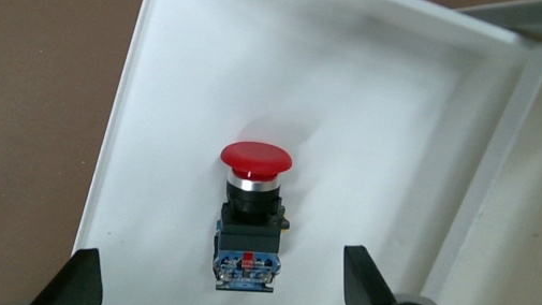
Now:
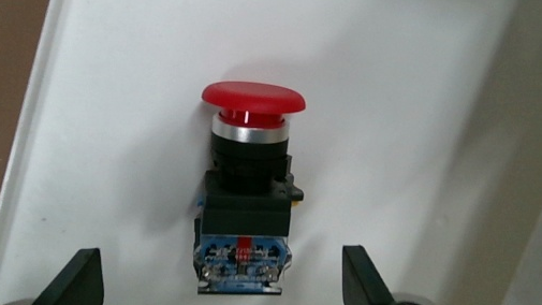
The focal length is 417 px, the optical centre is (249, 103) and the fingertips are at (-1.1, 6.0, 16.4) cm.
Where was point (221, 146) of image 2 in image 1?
[233, 191]
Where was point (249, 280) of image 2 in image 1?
[251, 282]
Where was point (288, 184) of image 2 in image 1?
[279, 216]
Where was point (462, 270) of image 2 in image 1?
[412, 278]
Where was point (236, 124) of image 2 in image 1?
[243, 177]
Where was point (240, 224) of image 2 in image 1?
[245, 244]
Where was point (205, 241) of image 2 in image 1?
[221, 254]
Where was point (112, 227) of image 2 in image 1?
[155, 239]
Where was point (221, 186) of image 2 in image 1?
[233, 217]
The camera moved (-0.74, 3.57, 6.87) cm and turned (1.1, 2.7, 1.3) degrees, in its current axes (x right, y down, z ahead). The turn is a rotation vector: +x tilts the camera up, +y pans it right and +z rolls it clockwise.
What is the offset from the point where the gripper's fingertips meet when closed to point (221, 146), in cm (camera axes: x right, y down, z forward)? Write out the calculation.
Match in image 1: (233, 191)
Lens distortion: small
With the camera's turn undone = (233, 191) rotated by (-1.1, -2.7, -1.3) degrees = (215, 200)
Disparity in y = 200 - 146 = 54 px
Pixels from centre = 200 - 103 = 97 px
Depth = (focal length * move down - pixels from centre * move ahead) / disparity = (417 * 3.57 - 97 * 6.87) / 54 = (1488.69 - 666.39) / 54 = 822.3 / 54 = 15.2 cm
Right of the camera = (x - centre x) * depth / focal length = (221 - 249) * 15.2 / 417 = -1.0 cm
Down from the camera = (y - centre y) * depth / focal length = (146 - 103) * 15.2 / 417 = 1.6 cm
Offset = (right, down, depth) - fingertips = (-1.0, 1.6, 15.2) - (-1.1, 6.0, 16.4) = (0.1, -4.4, -1.2) cm
Would closing now pinch that exact spot? no
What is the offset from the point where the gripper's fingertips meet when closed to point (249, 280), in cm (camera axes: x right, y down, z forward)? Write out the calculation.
Match in image 1: (251, 282)
Lens distortion: small, but the point shifts too little to triangulate reliably
Depth by eye: about 15.7 cm
Right of the camera = (x - centre x) * depth / focal length = (249 - 249) * 15.7 / 417 = 0.0 cm
Down from the camera = (y - centre y) * depth / focal length = (280 - 103) * 15.7 / 417 = 6.7 cm
Offset = (right, down, depth) - fingertips = (0.0, 6.7, 15.7) - (-1.1, 6.0, 16.4) = (1.1, 0.7, -0.7) cm
Would closing now pinch that exact spot? yes
